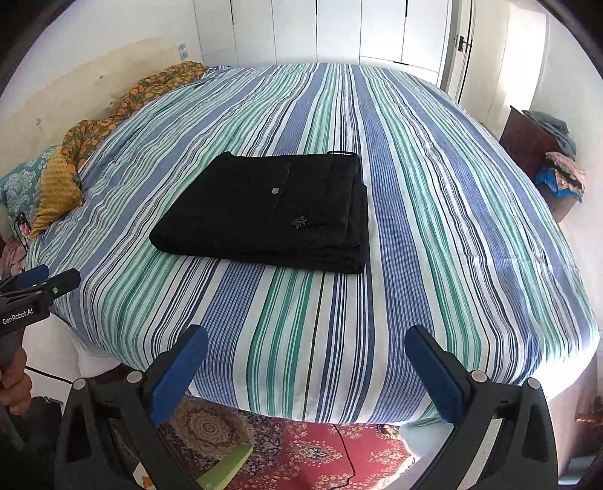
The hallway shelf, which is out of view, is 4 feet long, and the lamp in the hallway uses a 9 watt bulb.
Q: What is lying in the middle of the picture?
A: It is a folded black garment or piece of fabric.
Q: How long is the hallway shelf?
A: The hallway shelf is 4 feet long.
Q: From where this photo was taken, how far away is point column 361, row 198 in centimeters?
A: 32.1 centimeters.
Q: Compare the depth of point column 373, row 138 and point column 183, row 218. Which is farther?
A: Point column 373, row 138.
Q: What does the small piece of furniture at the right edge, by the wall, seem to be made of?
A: It seems to be made of dark brown wood.
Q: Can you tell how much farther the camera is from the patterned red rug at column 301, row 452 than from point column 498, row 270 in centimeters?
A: 23.7 centimeters.
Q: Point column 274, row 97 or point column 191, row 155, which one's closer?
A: Point column 191, row 155.
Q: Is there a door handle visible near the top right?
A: Yes, a dark one.
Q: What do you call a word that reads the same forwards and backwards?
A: A palindrome.
